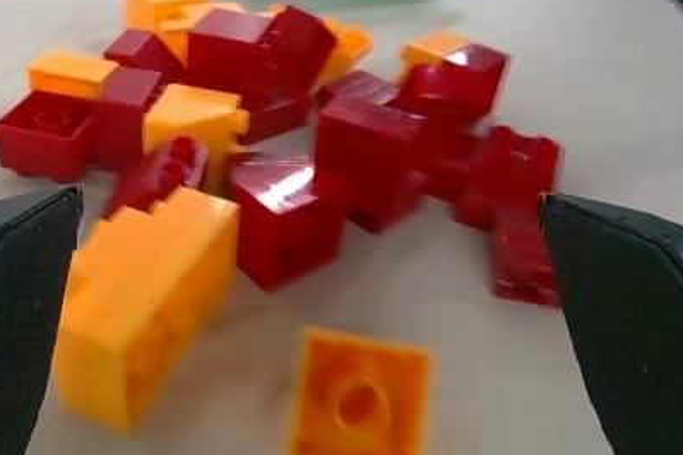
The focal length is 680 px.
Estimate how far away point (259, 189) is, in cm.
19.7
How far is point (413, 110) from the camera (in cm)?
26.9
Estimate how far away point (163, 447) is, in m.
0.156
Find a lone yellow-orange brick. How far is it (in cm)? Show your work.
Position in the image: (362, 404)
Edge pixels: (295, 396), (425, 417)
Apparent size = √((425 − 295)² + (417 − 396)²) = 132 px
True size ≈ 2.9 cm
Depth = focal length × true size / apparent size = 680 × 2.9 / 132 = 14.9 cm
